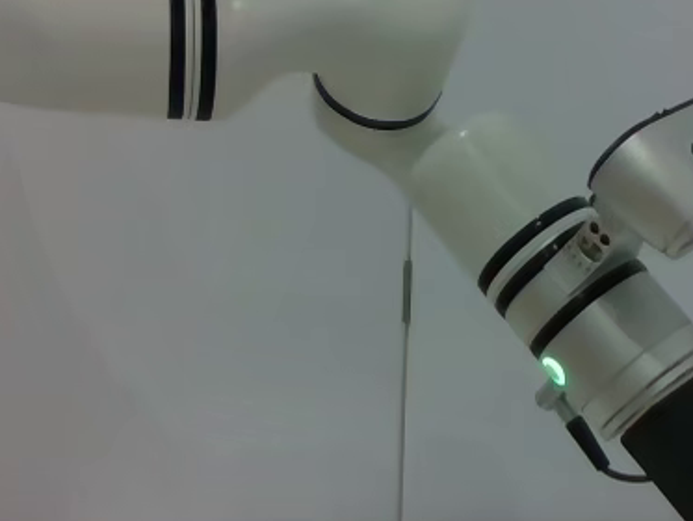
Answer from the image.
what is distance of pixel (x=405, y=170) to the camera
48.4 centimetres, roughly.
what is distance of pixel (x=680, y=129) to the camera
40.0 centimetres, roughly.
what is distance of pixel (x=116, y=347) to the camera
73.7 centimetres, roughly.
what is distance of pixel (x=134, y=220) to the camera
72.9 centimetres, roughly.
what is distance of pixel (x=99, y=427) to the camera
74.1 centimetres, roughly.
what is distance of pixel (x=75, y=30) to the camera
41.2 centimetres, roughly.
